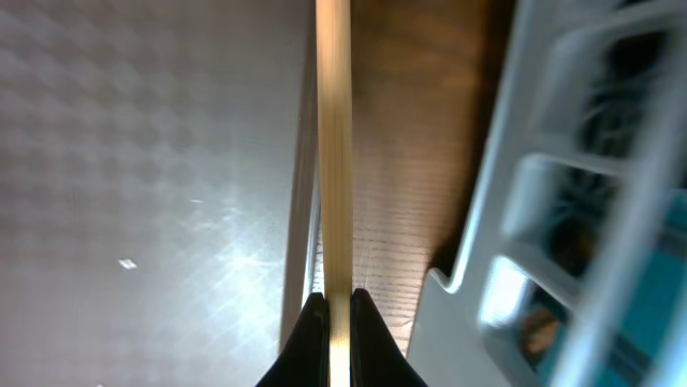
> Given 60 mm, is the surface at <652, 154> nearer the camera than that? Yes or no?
No
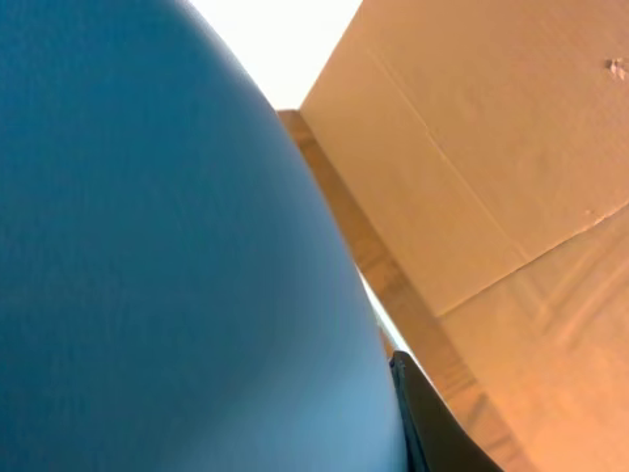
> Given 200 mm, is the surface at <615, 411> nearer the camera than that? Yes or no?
No
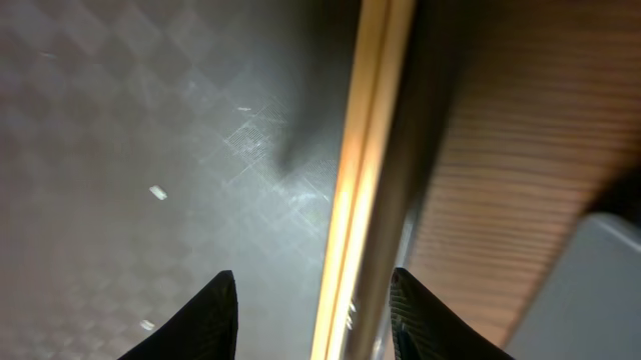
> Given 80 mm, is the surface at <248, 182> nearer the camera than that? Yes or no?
No
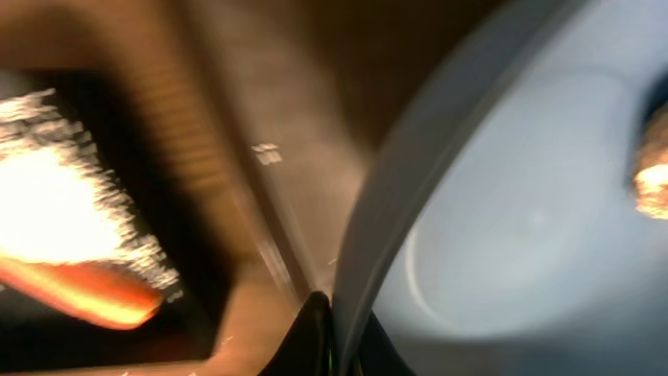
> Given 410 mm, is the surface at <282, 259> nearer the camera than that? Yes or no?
Yes
